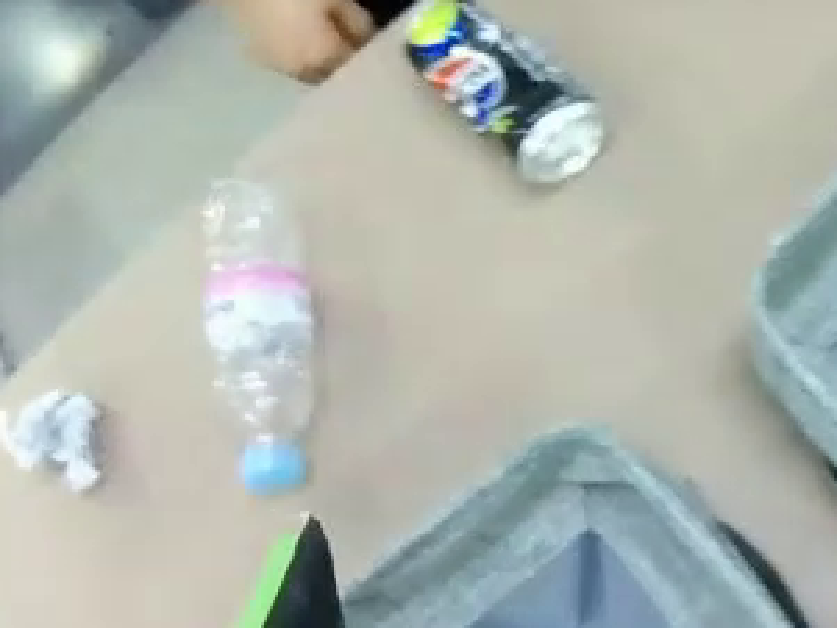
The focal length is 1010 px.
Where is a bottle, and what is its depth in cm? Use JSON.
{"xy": [257, 287], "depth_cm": 49.3}
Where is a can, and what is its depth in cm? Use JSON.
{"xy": [485, 70], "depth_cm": 50.6}
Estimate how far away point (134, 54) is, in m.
1.857
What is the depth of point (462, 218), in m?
0.532
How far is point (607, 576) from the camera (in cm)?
44.8
